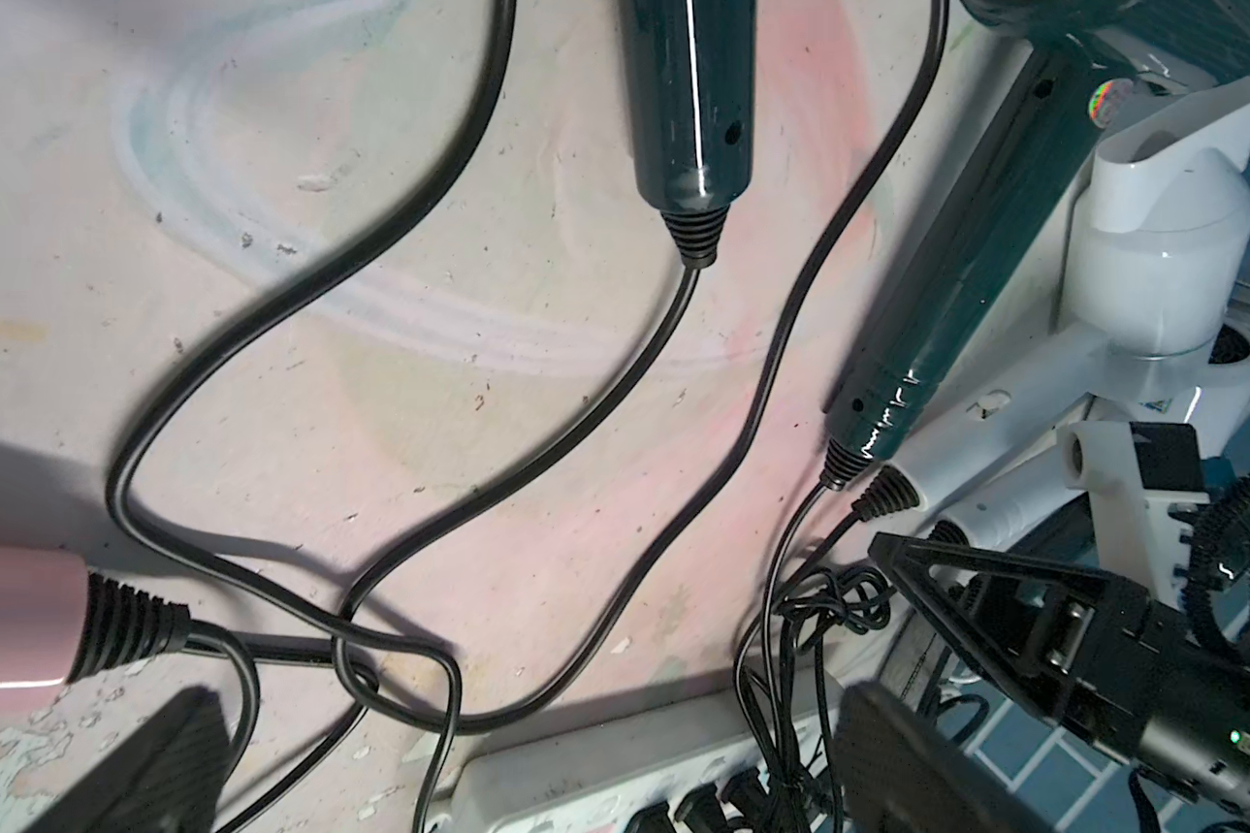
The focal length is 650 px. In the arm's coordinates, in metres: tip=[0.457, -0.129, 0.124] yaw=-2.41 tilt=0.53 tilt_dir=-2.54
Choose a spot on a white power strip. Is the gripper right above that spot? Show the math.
White power strip: pixel (547, 800)
Going straight down, the gripper lands at: (336, 338)
Error right in the picture ≈ 0.050 m
Error up in the picture ≈ -0.226 m
Picture right, in the arm's axes = (cos(yaw), sin(yaw)) = (cos(-2.41), sin(-2.41)) = (-0.744, -0.668)
Picture up, in the arm's axes = (-sin(yaw), cos(yaw)) = (0.668, -0.744)
Move = error right × picture right + error up × picture up = 0.050 × (-0.744, -0.668) + (-0.226) × (0.668, -0.744) = (-0.188, 0.135) m
Goal = tip + move = (0.457, -0.129) + (-0.188, 0.135) = (0.269, 0.006) m
Distance to move = √((-0.188)² + 0.135²) = 0.231 m
Lined up (within 0.02 m)? 0.231 ≥ 0.02, so no
